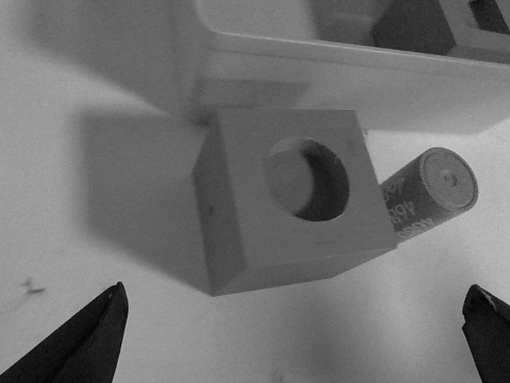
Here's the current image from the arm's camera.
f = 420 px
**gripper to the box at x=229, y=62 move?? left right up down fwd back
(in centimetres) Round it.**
left by 2; up by 2; forward by 17

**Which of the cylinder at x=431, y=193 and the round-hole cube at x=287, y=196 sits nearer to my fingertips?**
round-hole cube

